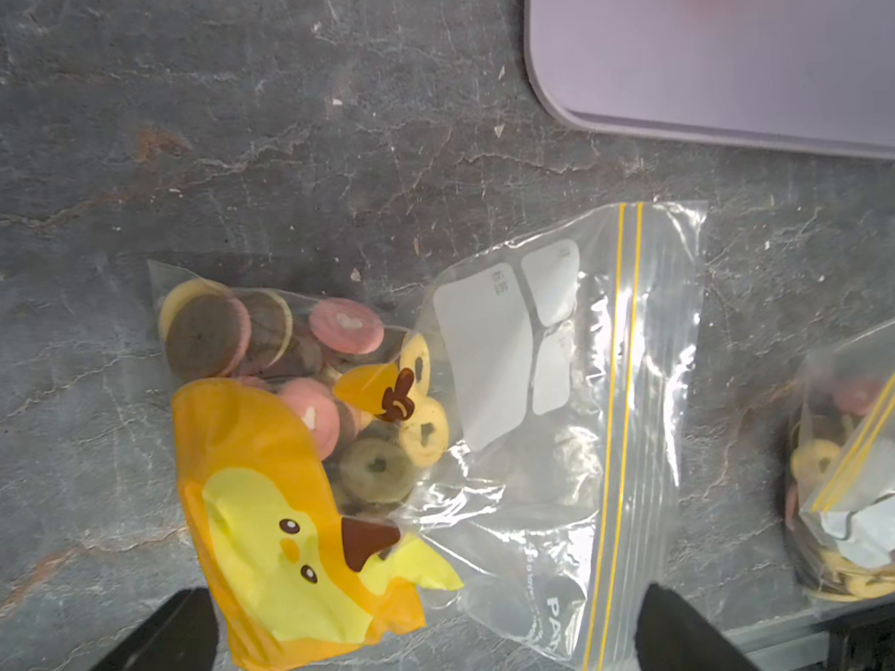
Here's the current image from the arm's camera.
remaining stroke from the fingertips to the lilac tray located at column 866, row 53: 270 mm.
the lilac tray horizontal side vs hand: Right.
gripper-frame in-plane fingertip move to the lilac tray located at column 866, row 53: 269 mm to the right, 106 mm up.
